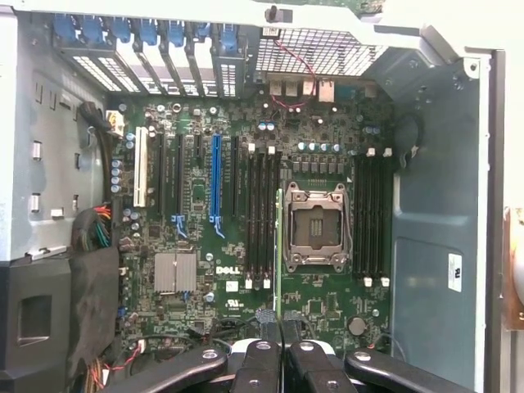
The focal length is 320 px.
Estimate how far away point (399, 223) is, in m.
0.36
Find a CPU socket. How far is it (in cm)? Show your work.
Location: (317, 235)
Endpoints: (316, 191), (316, 264)
Apparent span = 264 - 191 = 73 px
Real span ~ 8.4 cm
Distance from the camera = focal length * real span / apparent span = 320 * 8.4 / 73 = 36.8 cm
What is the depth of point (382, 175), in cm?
37.8
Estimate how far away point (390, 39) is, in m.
0.24
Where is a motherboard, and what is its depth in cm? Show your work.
Location: (255, 196)
Endpoints: (123, 220), (390, 220)
Apparent span = 390 - 123 = 267 px
Real span ~ 30.2 cm
Distance from the camera = focal length * real span / apparent span = 320 * 30.2 / 267 = 36.2 cm
